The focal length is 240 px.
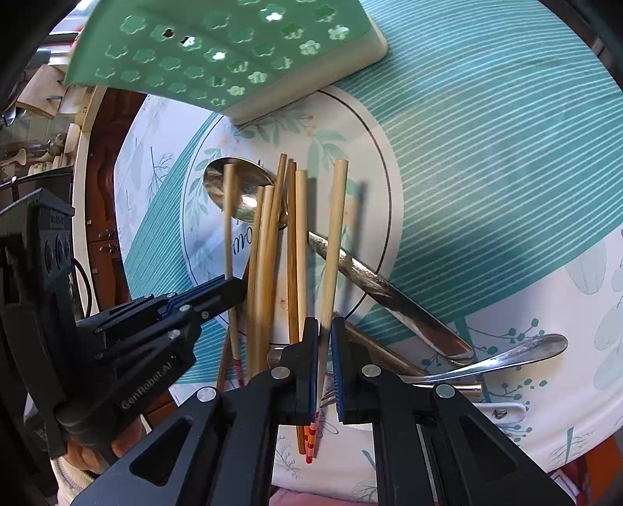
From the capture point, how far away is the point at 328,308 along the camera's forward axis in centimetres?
11.0

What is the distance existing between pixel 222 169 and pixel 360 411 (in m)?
0.141

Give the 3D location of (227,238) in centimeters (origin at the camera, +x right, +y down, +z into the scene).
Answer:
(-5.4, -1.7, 13.6)

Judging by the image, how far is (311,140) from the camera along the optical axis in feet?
0.350

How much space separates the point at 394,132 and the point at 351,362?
9.6 centimetres

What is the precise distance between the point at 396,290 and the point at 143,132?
357 millimetres

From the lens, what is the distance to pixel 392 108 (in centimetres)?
8.5

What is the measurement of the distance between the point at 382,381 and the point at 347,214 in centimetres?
7.0

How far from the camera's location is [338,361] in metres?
0.087

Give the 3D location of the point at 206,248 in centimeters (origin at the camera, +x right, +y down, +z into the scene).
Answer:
(-7.6, -1.2, 15.2)

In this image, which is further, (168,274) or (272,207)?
(168,274)

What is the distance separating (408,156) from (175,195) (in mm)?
181

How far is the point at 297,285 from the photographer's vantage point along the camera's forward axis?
0.120 m

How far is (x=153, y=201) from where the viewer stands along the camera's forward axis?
0.651ft

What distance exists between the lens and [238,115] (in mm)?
118

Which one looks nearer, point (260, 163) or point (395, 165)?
point (395, 165)

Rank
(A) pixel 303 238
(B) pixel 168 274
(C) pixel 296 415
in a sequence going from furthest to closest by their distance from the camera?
1. (B) pixel 168 274
2. (A) pixel 303 238
3. (C) pixel 296 415

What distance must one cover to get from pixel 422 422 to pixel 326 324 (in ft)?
0.209

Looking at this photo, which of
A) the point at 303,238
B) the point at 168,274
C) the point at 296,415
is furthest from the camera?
the point at 168,274

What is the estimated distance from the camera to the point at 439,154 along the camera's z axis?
0.080 metres

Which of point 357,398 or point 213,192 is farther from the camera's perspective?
point 213,192

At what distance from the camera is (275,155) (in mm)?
117

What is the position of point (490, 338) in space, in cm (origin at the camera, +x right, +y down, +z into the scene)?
(7.4, 3.1, 7.8)
